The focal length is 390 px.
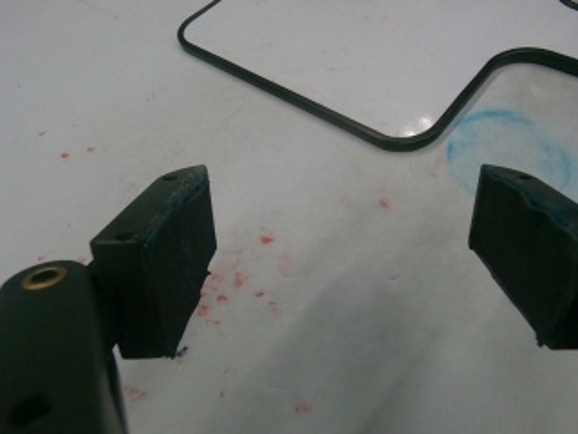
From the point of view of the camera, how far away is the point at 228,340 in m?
0.13

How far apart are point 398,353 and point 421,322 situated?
0.01 m

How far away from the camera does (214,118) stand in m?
0.18

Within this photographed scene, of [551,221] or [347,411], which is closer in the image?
[551,221]

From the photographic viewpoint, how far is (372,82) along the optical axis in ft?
0.57

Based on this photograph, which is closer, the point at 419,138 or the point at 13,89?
the point at 419,138

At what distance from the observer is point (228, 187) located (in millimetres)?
161

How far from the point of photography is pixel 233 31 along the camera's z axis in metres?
0.21

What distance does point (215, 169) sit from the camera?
0.17 m

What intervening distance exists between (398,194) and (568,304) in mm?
79

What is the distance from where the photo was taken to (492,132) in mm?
152

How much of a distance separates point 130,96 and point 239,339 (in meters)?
0.14

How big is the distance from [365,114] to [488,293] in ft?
0.29

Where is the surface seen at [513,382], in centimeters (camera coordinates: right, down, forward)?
(6.4, 4.7, 10.5)

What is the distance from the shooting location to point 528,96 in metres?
0.16

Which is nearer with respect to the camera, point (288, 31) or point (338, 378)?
point (338, 378)

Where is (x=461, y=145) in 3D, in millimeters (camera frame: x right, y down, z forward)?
(69, -29, 152)

